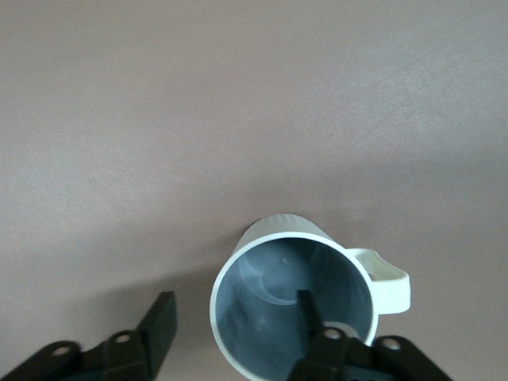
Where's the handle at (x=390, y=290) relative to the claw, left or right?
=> right
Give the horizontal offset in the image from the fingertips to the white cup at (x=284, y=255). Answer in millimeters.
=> right 34
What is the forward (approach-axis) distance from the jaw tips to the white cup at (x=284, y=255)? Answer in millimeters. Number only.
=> 74
